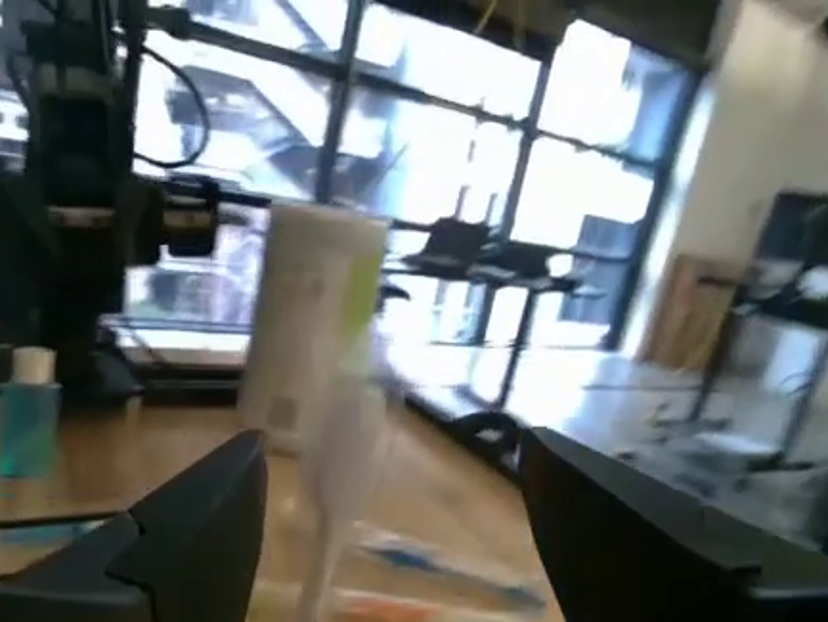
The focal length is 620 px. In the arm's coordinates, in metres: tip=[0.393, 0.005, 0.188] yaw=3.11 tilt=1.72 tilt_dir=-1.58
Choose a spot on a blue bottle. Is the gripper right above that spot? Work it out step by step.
Blue bottle: pixel (25, 414)
Going straight down, the gripper lands: below the image
Offset right in the image: about -0.213 m
Offset up in the image: about 0.300 m
Image right, in the arm's axes = (cos(yaw), sin(yaw)) = (cos(3.11), sin(3.11)) = (-1.000, 0.032)
Image up, in the arm's axes = (-sin(yaw), cos(yaw)) = (-0.032, -1.000)
Move = offset right * image right + offset up * image up = -0.213 * (-1.000, 0.032) + 0.300 * (-0.032, -1.000) = (0.203, -0.307) m
New position = tip + move = (0.393, 0.005) + (0.203, -0.307) = (0.596, -0.302) m
Distance to move = sqrt(0.203^2 + (-0.307)^2) = 0.368 m
Lined up (within 0.02 m)? 0.368 >= 0.02, so no
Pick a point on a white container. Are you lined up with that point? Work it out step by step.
White container: pixel (308, 314)
Going straight down, the gripper lands: below the image
Offset right in the image: about -0.034 m
Offset up in the image: about 0.410 m
Image right, in the arm's axes = (cos(yaw), sin(yaw)) = (cos(3.11), sin(3.11)) = (-1.000, 0.032)
Image up, in the arm's axes = (-sin(yaw), cos(yaw)) = (-0.032, -1.000)
Move = offset right * image right + offset up * image up = -0.034 * (-1.000, 0.032) + 0.410 * (-0.032, -1.000) = (0.021, -0.411) m
New position = tip + move = (0.393, 0.005) + (0.021, -0.411) = (0.414, -0.406) m
Distance to move = sqrt(0.021^2 + (-0.411)^2) = 0.412 m
Lined up (within 0.02 m)? 0.412 >= 0.02, so no
